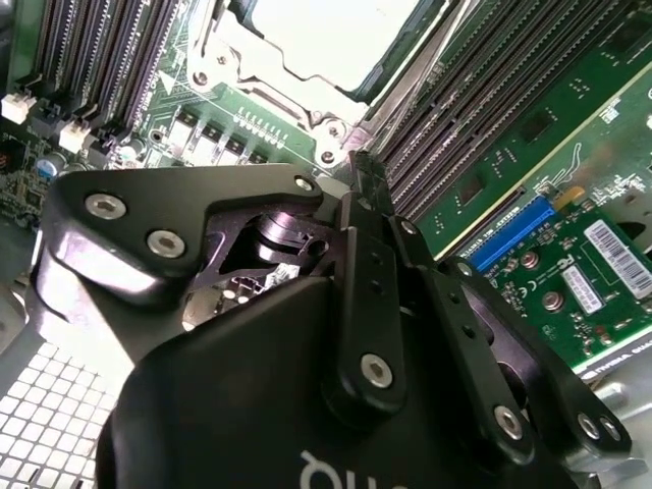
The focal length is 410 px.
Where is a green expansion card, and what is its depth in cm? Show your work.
Pixel: (576, 277)
Edge pixels: (532, 232), (644, 349)
Span in the image = sqrt((644 - 532)^2 + (349 - 232)^2) = 162 px
Physical span: about 5.9 cm
Depth = focal length * physical span / span in the image = 410 * 5.9 / 162 = 14.9 cm
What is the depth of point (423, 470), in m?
0.064
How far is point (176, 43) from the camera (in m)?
0.140
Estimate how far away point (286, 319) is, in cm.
7.8
